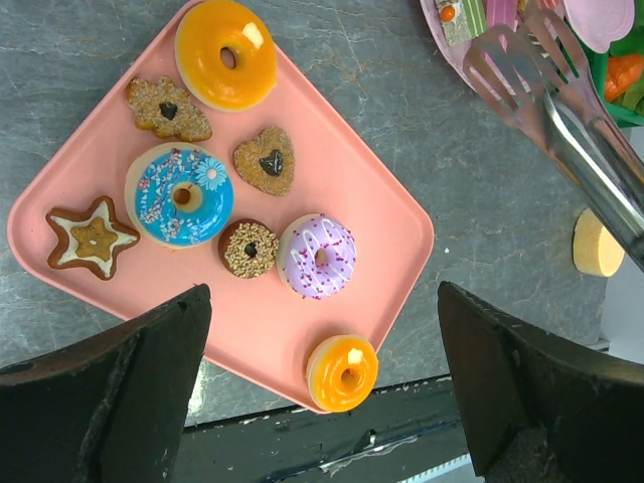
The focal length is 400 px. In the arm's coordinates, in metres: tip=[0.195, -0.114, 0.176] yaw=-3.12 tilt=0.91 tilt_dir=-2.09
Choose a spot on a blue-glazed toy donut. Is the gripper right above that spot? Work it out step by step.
Blue-glazed toy donut: at (179, 196)
Where the gripper would land: (196, 247)
Error right in the picture ≈ -0.013 m
Error up in the picture ≈ 0.036 m
Picture right, in the arm's axes = (cos(yaw), sin(yaw)) = (cos(-3.12), sin(-3.12)) = (-1.000, -0.022)
Picture up, in the arm's axes = (-sin(yaw), cos(yaw)) = (0.022, -1.000)
Move = error right × picture right + error up × picture up = -0.013 × (-1.000, -0.022) + 0.036 × (0.022, -1.000) = (0.014, -0.036) m
New position = tip + move = (0.195, -0.114) + (0.014, -0.036) = (0.209, -0.150) m
Length of the move = √(0.014² + (-0.036)²) = 0.039 m
Lined up (within 0.02 m)? 0.039 ≥ 0.02, so no
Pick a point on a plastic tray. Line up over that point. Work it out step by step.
Plastic tray: at (265, 334)
Where the gripper would land: (196, 247)
Error right in the picture ≈ 0.053 m
Error up in the picture ≈ -0.078 m
Picture right, in the arm's axes = (cos(yaw), sin(yaw)) = (cos(-3.12), sin(-3.12)) = (-1.000, -0.022)
Picture up, in the arm's axes = (-sin(yaw), cos(yaw)) = (0.022, -1.000)
Move = error right × picture right + error up × picture up = 0.053 × (-1.000, -0.022) + (-0.078) × (0.022, -1.000) = (-0.055, 0.077) m
New position = tip + move = (0.195, -0.114) + (-0.055, 0.077) = (0.140, -0.037) m
Length of the move = √((-0.055)² + 0.077²) = 0.095 m
Lined up before the move (within 0.02 m)? 0.095 ≥ 0.02, so no
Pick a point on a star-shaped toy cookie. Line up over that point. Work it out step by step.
Star-shaped toy cookie: at (93, 236)
Where the gripper would land: (196, 247)
Error right in the picture ≈ -0.066 m
Error up in the picture ≈ 0.012 m
Picture right, in the arm's axes = (cos(yaw), sin(yaw)) = (cos(-3.12), sin(-3.12)) = (-1.000, -0.022)
Picture up, in the arm's axes = (-sin(yaw), cos(yaw)) = (0.022, -1.000)
Move = error right × picture right + error up × picture up = -0.066 × (-1.000, -0.022) + 0.012 × (0.022, -1.000) = (0.066, -0.011) m
New position = tip + move = (0.195, -0.114) + (0.066, -0.011) = (0.261, -0.125) m
Length of the move = √(0.066² + (-0.011)²) = 0.067 m
Lined up before the move (within 0.02 m)? 0.067 ≥ 0.02, so no
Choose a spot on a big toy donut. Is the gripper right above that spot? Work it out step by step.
Big toy donut: at (316, 254)
Where the gripper would land: (196, 247)
Error right in the picture ≈ 0.092 m
Error up in the picture ≈ -0.011 m
Picture right, in the arm's axes = (cos(yaw), sin(yaw)) = (cos(-3.12), sin(-3.12)) = (-1.000, -0.022)
Picture up, in the arm's axes = (-sin(yaw), cos(yaw)) = (0.022, -1.000)
Move = error right × picture right + error up × picture up = 0.092 × (-1.000, -0.022) + (-0.011) × (0.022, -1.000) = (-0.092, 0.009) m
New position = tip + move = (0.195, -0.114) + (-0.092, 0.009) = (0.103, -0.105) m
Length of the move = √((-0.092)² + 0.009²) = 0.092 m
Lined up (within 0.02 m)? 0.092 ≥ 0.02, so no
